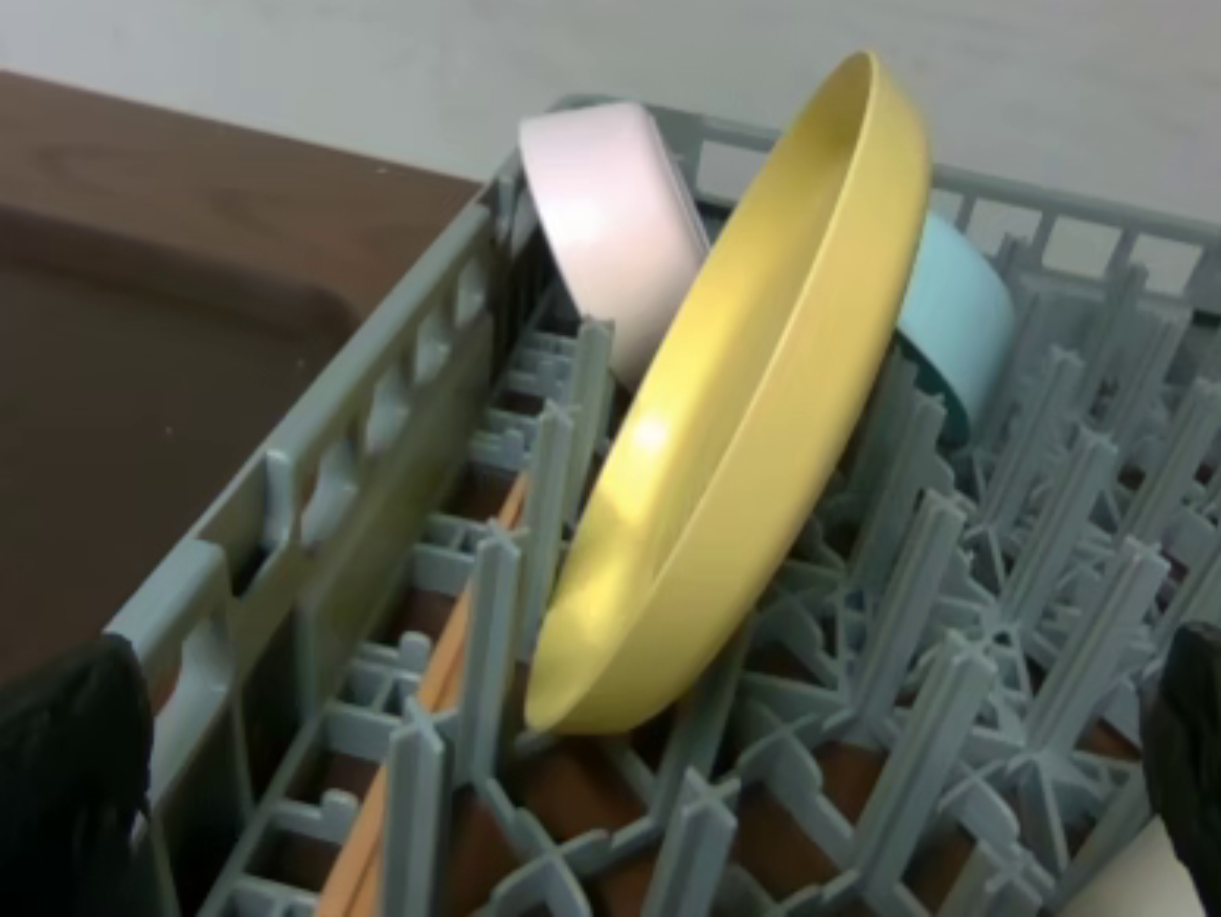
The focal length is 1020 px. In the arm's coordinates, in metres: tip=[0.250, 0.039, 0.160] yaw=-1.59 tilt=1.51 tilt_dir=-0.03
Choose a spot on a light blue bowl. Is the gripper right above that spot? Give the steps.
Light blue bowl: at (958, 318)
Spot straight below the gripper: below the image
Gap right in the image ≈ 0.123 m
Gap up in the image ≈ 0.252 m
Image right, in the arm's axes = (cos(yaw), sin(yaw)) = (cos(-1.59), sin(-1.59)) = (-0.019, -1.000)
Image up, in the arm's axes = (-sin(yaw), cos(yaw)) = (1.000, -0.019)
Move = gap right * image right + gap up * image up = 0.123 * (-0.019, -1.000) + 0.252 * (1.000, -0.019) = (0.250, -0.128) m
Target = tip + move = (0.250, 0.039) + (0.250, -0.128) = (0.500, -0.089) m
Distance to move = sqrt(0.250^2 + (-0.128)^2) = 0.281 m
Lined up (within 0.02 m)? 0.281 >= 0.02, so no
